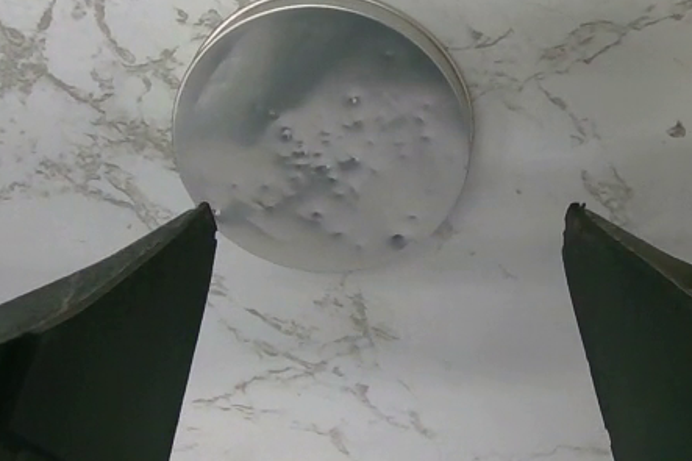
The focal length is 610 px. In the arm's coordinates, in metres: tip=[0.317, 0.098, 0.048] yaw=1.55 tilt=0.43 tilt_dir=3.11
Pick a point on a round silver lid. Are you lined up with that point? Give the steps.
Round silver lid: at (321, 130)
Going straight down, the gripper lands at: (387, 168)
Error right in the image: about -0.019 m
Error up in the image: about 0.013 m
Image right, in the arm's axes = (cos(yaw), sin(yaw)) = (cos(1.55), sin(1.55)) = (0.021, 1.000)
Image up, in the arm's axes = (-sin(yaw), cos(yaw)) = (-1.000, 0.021)
Move = error right * image right + error up * image up = -0.019 * (0.021, 1.000) + 0.013 * (-1.000, 0.021) = (-0.013, -0.019) m
New position = tip + move = (0.317, 0.098) + (-0.013, -0.019) = (0.304, 0.079) m
Length of the move = sqrt((-0.013)^2 + (-0.019)^2) = 0.023 m
Lined up (within 0.02 m)? 0.023 >= 0.02, so no
